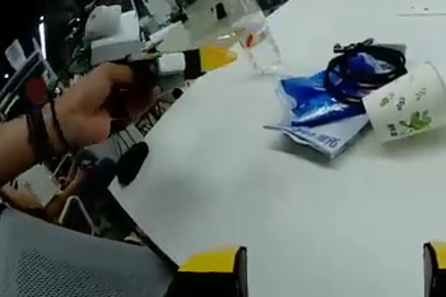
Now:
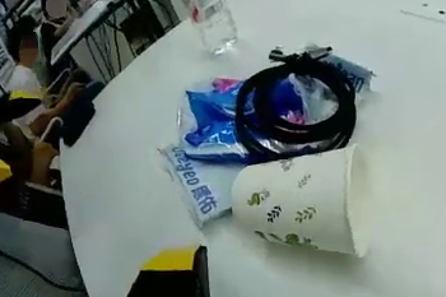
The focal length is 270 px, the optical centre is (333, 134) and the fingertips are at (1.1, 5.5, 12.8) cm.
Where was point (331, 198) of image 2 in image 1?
[432, 80]
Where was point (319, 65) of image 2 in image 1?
[372, 47]
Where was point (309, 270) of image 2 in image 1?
[420, 156]
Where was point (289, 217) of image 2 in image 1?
[412, 99]
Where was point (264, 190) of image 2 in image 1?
[389, 93]
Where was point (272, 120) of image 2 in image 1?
[357, 81]
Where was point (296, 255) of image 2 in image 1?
[410, 147]
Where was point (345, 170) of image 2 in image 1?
[432, 68]
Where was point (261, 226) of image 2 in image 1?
[393, 118]
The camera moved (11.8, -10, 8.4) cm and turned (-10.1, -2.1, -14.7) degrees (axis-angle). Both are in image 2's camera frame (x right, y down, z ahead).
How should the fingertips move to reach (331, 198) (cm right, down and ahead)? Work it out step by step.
Same point in image 1: (432, 80)
Lens distortion: small
Corrected for the turn = (432, 80) rotated by (10.1, 2.1, 14.7) degrees = (465, 58)
Disparity in y = 58 − 198 = -140 px
Pixels from centre = 58 − 134 = -76 px
Depth = (focal length × move down − pixels from centre × move ahead) / disparity = (270 × (-10) − (-76) × 8.4) / (-140) = (-2700 − (-638.4)) / (-140) = -2061.6 / (-140) = 14.7 cm
Right of the camera = (x − centre x) × depth / focal length = (331 − 333) × 14.7 / 270 = -0.1 cm
Down from the camera = (y − centre y) × depth / focal length = (198 − 134) × 14.7 / 270 = 3.5 cm
From the fingertips = (right, down, depth) − fingertips = (-0.1, 3.5, 14.7) − (1.1, 5.5, 12.8) = (-1.2, -2.0, 1.9) cm
Would closing now pinch that exact spot? no
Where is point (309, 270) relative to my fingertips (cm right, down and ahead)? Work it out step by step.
Same point in image 1: (420, 156)
Lens distortion: too large to triangulate
Depth by eye ≈ 17.4 cm
Right of the camera ≈ -1.8 cm
Down from the camera ≈ 9.7 cm
From the fingertips = (right, down, depth) − fingertips = (-1.8, 9.7, 17.4) − (1.1, 5.5, 12.8) = (-2.9, 4.2, 4.6) cm
Would closing now pinch that exact spot? no
